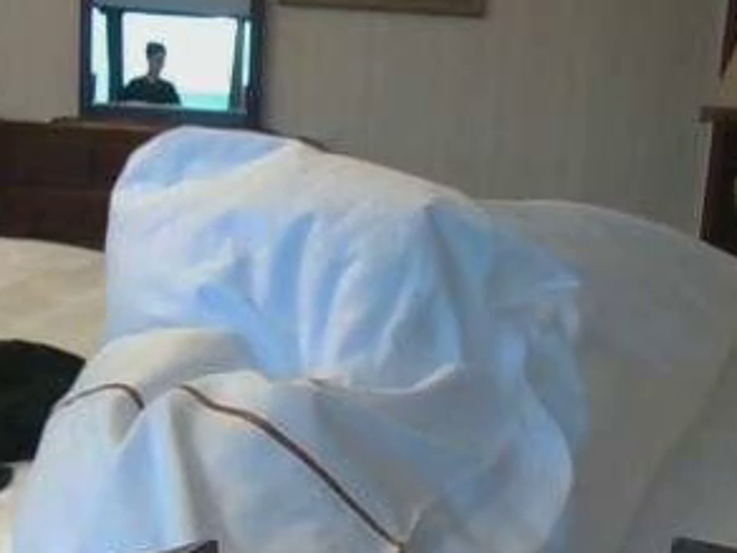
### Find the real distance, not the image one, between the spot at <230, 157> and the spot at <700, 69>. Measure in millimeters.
3553

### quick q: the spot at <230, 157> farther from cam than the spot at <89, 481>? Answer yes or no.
yes

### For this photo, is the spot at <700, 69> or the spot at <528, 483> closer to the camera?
spot at <528, 483>

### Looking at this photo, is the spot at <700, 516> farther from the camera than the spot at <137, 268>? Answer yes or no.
yes

